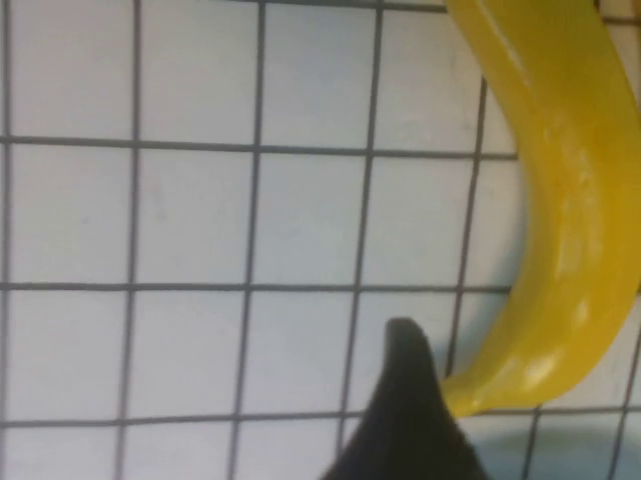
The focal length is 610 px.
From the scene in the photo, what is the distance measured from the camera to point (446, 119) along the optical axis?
26.8 centimetres

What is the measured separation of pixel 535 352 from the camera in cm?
10.1

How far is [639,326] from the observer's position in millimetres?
295

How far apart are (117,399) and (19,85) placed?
0.136 metres

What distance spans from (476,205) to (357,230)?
57mm

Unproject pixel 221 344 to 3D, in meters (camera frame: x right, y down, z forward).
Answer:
(-0.043, 0.041, 0.270)

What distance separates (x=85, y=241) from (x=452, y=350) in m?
0.171

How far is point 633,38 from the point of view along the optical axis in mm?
269

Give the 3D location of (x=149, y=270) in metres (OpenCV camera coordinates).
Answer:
(-0.072, 0.007, 0.260)

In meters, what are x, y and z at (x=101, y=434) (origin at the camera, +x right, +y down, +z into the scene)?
(-0.096, 0.080, 0.271)

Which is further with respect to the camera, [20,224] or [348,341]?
[348,341]

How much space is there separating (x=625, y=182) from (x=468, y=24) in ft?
0.293

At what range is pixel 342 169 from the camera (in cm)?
26.4

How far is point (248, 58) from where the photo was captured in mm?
250

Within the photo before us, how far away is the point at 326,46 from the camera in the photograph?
0.831 feet

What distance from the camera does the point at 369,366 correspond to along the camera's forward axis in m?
0.283

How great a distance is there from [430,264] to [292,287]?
0.210 feet

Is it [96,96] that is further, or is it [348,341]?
[348,341]

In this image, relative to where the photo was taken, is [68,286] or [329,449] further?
[329,449]

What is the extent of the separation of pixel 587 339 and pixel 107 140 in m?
0.202

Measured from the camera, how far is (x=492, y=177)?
0.276 m
